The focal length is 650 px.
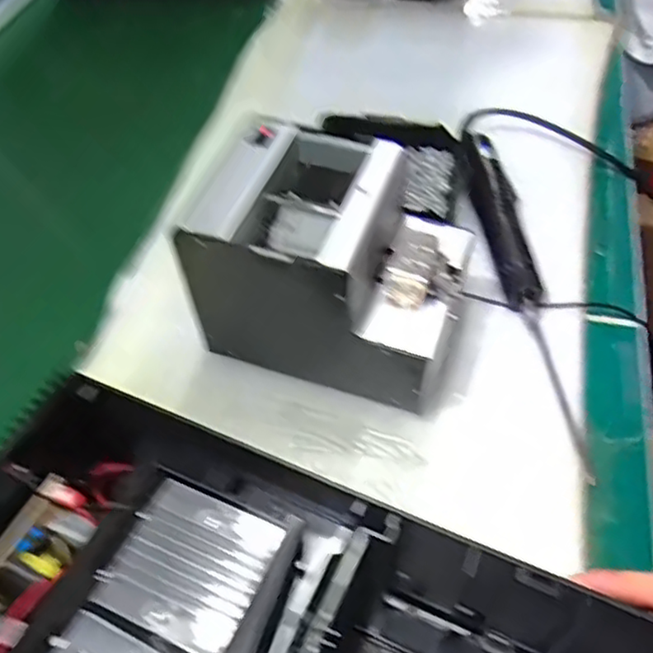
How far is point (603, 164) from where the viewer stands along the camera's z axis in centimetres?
64.7

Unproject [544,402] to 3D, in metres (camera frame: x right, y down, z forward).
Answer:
(0.160, 0.056, 0.479)

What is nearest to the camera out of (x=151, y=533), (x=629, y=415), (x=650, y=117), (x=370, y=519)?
(x=370, y=519)

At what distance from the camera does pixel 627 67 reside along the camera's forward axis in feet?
3.638

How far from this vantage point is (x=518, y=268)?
0.527 meters

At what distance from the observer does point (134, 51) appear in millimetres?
873

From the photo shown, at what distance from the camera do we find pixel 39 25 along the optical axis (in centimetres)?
92.9

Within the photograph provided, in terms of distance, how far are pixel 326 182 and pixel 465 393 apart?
191 millimetres

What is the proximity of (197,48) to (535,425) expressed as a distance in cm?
64.4

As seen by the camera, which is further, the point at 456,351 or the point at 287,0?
the point at 287,0

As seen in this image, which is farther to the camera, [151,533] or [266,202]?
[266,202]

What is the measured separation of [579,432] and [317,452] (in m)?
0.187

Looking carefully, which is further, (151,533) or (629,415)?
(629,415)

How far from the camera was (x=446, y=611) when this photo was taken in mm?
386

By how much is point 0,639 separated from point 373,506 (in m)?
0.204

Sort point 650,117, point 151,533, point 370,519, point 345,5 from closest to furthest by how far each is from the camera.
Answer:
point 370,519 < point 151,533 < point 345,5 < point 650,117

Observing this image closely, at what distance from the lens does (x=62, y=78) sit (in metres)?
0.864

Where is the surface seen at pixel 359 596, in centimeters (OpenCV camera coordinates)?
(2.0, 16.2, 39.2)

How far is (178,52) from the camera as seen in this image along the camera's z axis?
847 mm

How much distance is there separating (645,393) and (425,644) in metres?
0.262

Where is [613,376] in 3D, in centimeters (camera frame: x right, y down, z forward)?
(22.4, 3.9, 51.2)

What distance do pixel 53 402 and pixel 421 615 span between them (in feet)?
0.798

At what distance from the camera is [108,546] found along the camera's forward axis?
0.341 metres
